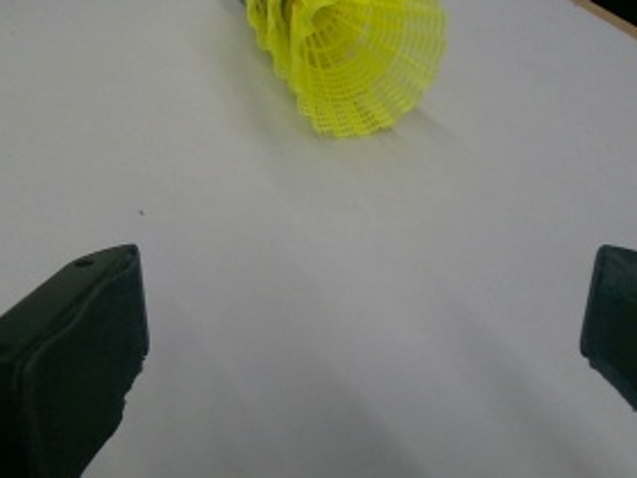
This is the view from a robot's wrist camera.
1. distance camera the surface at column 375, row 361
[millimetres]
Estimated at 138 millimetres.
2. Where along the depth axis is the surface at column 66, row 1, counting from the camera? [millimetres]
It's 226 millimetres away.
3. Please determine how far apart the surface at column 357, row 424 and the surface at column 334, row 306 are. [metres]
Around 0.035 metres.
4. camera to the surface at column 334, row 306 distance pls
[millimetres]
I'd say 147 millimetres.
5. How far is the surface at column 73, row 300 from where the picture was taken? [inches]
Somewhere near 2.8 inches.
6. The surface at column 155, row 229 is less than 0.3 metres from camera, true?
yes
